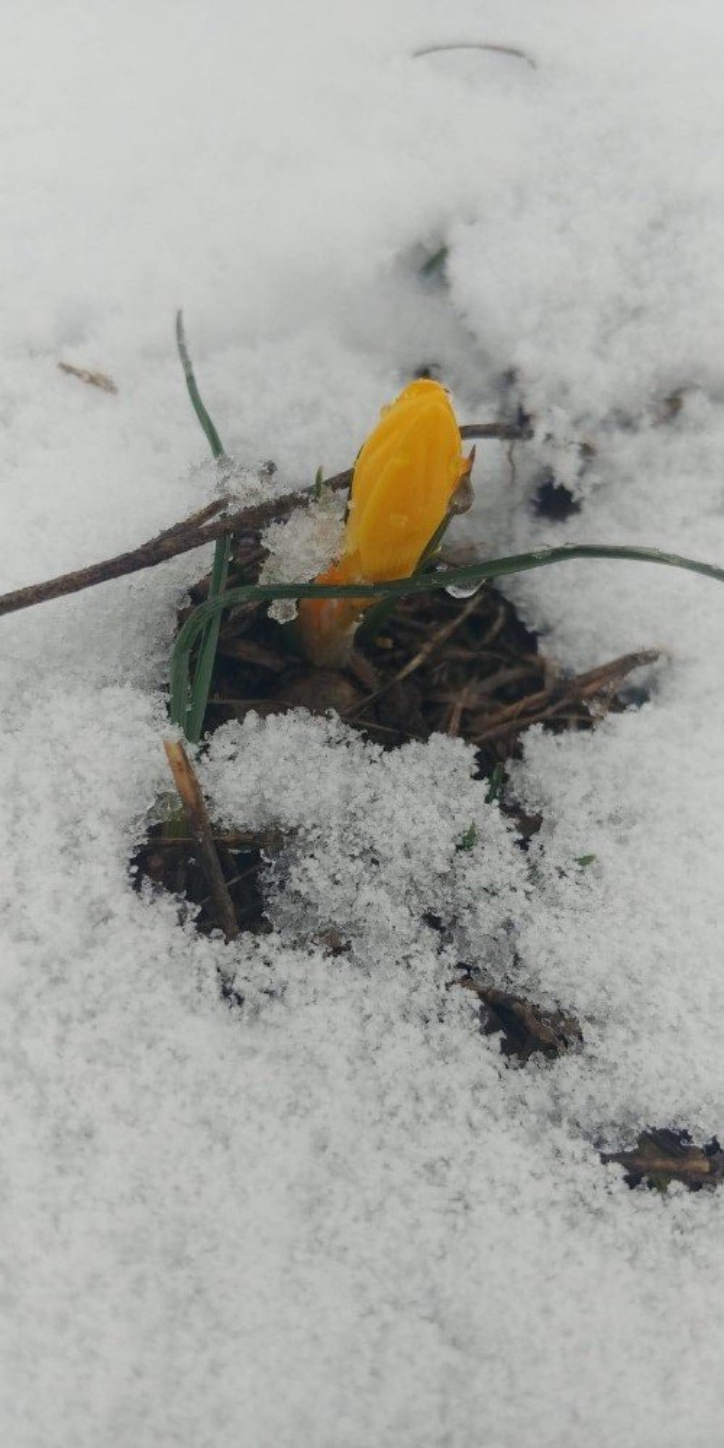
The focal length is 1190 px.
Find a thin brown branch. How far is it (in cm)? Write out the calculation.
Location: (201, 833)
Edges: (173, 740), (235, 939)
Apparent span = √((235 - 173)² + (939 - 740)²) = 208 px
Actual span ≈ 3.0 cm
Depth = focal length · actual span / apparent span = 1190 · 3.0 / 208 = 17.2 cm
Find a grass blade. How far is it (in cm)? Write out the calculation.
Location: (217, 563)
Edges: (180, 312), (200, 737)
Apparent span = √((200 - 180)² + (737 - 312)²) = 425 px
Actual span ≈ 6.4 cm
Depth = focal length · actual span / apparent span = 1190 · 6.4 / 425 = 17.9 cm
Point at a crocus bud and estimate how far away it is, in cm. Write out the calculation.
Location: (388, 510)
Edges: (319, 663), (443, 388)
Apparent span = √((443 - 319)² + (663 - 388)²) = 302 px
Actual span ≈ 4.2 cm
Depth = focal length · actual span / apparent span = 1190 · 4.2 / 302 = 16.5 cm
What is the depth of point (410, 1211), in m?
0.16
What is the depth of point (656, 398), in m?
0.22
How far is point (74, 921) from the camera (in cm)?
16.7
